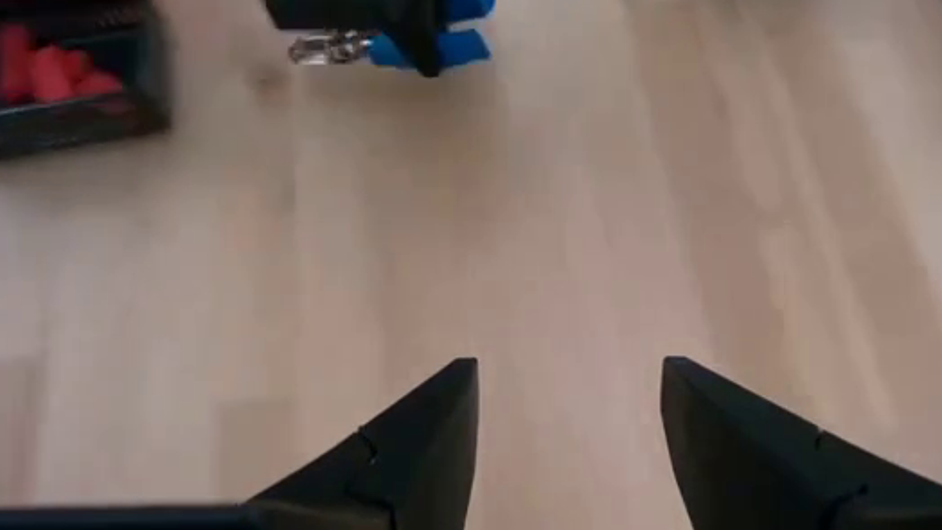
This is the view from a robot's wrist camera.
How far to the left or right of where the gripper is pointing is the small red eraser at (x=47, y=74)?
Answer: left by 31.4 centimetres
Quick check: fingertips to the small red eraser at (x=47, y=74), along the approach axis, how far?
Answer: 29.9 centimetres
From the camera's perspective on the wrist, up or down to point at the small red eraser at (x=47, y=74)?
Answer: up
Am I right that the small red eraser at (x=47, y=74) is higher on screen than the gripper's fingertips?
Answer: yes
